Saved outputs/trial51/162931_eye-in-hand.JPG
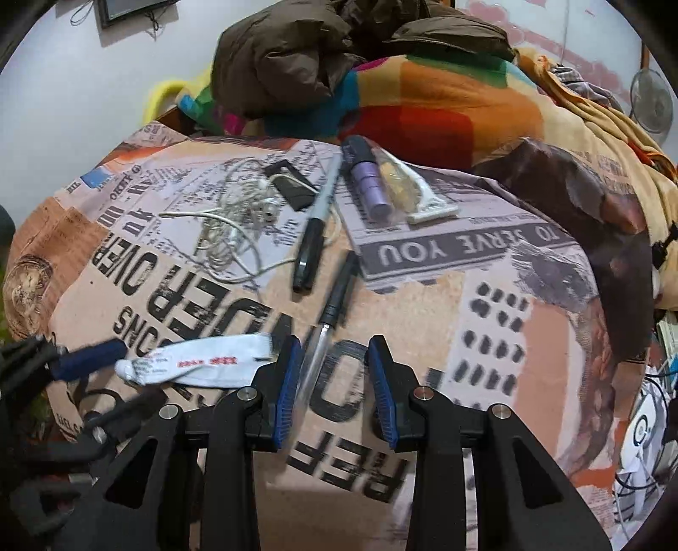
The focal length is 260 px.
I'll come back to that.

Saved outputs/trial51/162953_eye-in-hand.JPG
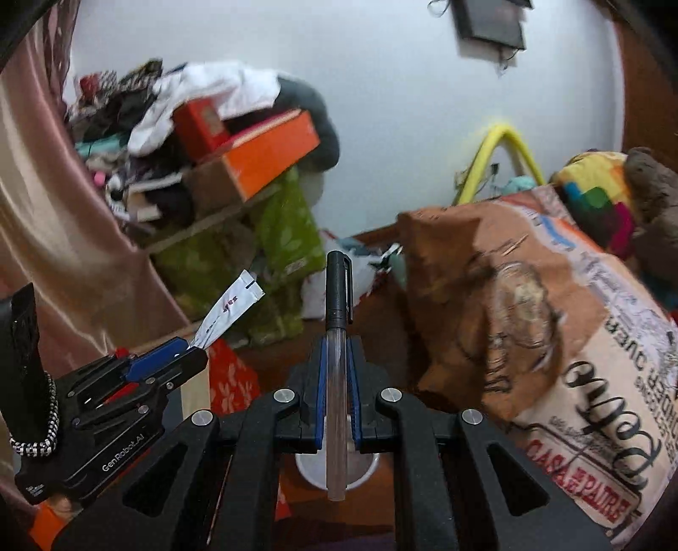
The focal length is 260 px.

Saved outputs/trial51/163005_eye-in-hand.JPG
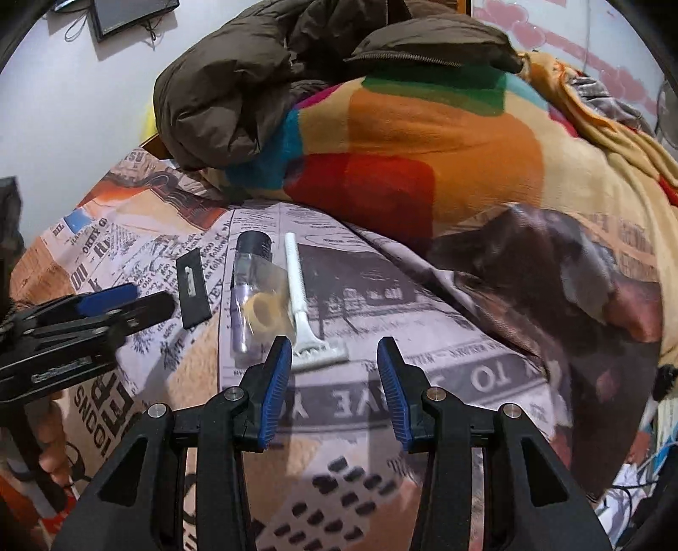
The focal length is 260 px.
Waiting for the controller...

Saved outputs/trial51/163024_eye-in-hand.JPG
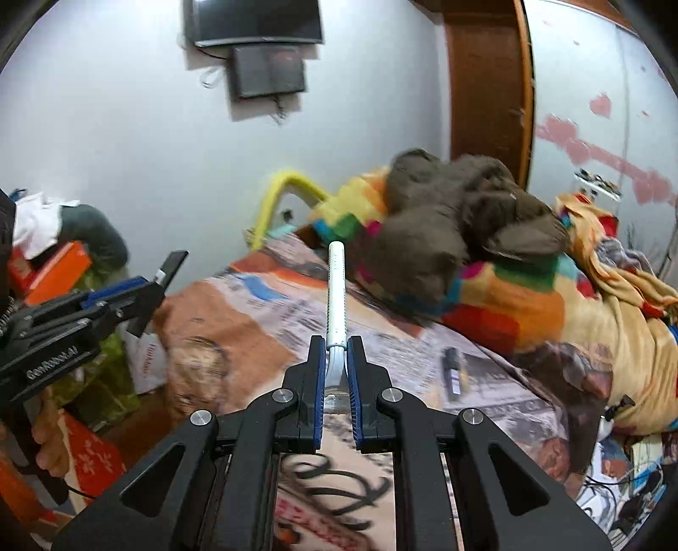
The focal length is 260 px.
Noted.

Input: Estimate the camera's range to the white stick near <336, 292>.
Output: roughly 0.135 m
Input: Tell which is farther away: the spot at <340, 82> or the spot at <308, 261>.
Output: the spot at <340, 82>
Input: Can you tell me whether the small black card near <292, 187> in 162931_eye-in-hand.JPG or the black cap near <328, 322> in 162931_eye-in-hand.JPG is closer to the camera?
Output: the black cap
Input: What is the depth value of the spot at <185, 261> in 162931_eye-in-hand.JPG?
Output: roughly 0.169 m
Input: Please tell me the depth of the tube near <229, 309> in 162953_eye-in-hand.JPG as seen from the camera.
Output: roughly 0.186 m
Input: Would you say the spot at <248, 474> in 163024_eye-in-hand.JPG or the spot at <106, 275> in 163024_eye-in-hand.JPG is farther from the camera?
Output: the spot at <106, 275> in 163024_eye-in-hand.JPG
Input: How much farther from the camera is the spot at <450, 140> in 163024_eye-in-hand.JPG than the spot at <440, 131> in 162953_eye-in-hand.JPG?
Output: 1.365 m
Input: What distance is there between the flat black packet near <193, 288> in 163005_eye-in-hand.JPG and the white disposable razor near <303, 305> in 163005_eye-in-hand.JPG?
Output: roughly 0.099 m
